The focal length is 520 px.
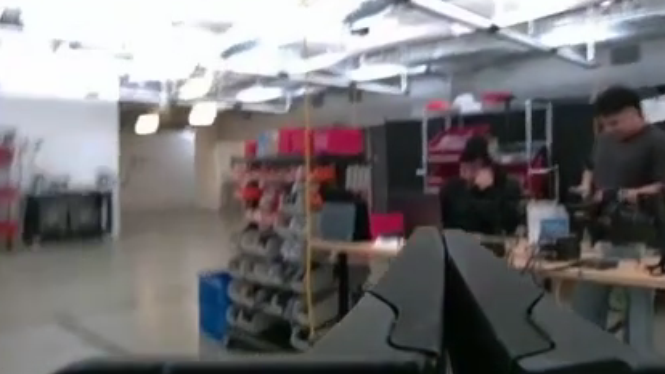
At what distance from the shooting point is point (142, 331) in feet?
11.853

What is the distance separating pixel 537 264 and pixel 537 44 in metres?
3.243

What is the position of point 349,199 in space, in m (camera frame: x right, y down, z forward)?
(0.094, 0.064, 2.655)

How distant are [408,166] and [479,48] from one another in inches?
53.52

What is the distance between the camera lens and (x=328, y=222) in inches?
105.13

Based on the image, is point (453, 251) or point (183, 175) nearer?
point (453, 251)

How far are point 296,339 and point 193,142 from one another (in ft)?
10.181

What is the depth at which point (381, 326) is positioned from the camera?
66 mm

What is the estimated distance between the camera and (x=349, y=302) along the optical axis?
9.930 feet

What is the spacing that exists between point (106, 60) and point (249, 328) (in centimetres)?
338.1

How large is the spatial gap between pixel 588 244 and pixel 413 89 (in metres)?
3.593

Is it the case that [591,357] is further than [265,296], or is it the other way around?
[265,296]

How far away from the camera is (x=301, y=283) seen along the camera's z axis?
2.872 metres

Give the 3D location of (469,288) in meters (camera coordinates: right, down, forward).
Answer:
(0.021, 0.015, 0.076)

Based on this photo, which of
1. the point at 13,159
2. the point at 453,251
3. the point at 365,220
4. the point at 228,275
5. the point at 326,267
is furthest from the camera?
the point at 13,159

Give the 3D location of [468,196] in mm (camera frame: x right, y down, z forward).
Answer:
(743, 52, 2775)

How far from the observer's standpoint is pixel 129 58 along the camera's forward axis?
17.460ft

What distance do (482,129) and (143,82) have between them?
10.893 ft

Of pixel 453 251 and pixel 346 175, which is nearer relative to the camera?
pixel 453 251

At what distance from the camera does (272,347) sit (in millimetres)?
3084

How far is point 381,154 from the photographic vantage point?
17.927 ft

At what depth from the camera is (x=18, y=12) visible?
4521 millimetres

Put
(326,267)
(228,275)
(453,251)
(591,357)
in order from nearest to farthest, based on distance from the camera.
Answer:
(591,357) → (453,251) → (326,267) → (228,275)
